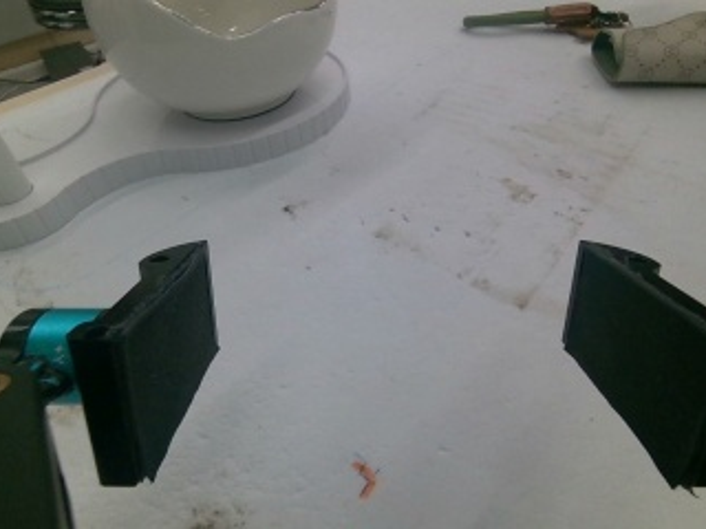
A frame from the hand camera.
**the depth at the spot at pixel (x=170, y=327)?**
8.4 centimeters.

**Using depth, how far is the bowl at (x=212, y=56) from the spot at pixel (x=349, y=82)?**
14.3 centimeters.

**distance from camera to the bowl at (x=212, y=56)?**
23.6 centimeters.

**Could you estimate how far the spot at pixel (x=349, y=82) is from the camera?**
35.8 centimeters.

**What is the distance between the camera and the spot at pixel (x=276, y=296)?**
20.3 centimeters.

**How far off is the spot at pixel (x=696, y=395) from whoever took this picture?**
7.2 centimeters.

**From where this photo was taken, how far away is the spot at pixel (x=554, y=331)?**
18.3 centimeters.

